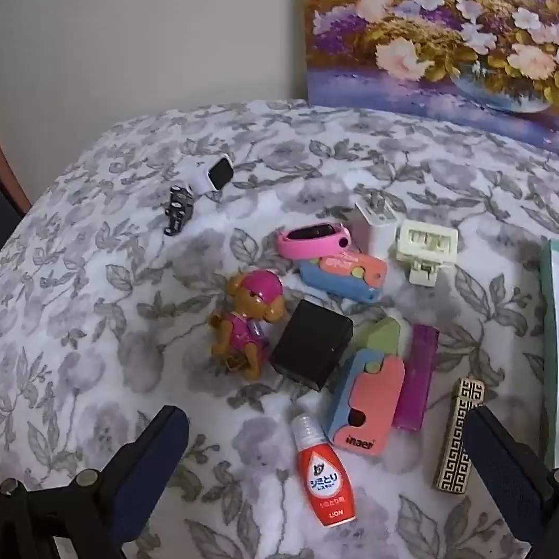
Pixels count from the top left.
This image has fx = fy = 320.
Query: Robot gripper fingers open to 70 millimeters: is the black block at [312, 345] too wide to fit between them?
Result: no
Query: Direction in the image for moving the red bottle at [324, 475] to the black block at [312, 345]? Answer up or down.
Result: up
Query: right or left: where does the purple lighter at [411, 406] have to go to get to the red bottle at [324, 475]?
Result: left
